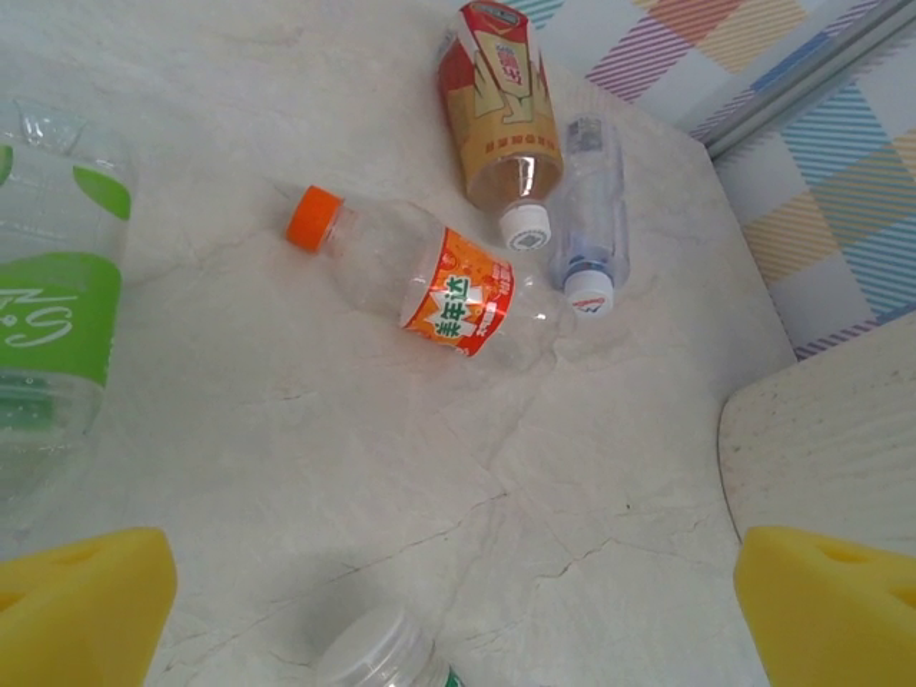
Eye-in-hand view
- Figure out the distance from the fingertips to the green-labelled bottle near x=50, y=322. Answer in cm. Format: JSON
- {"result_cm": 13.7}
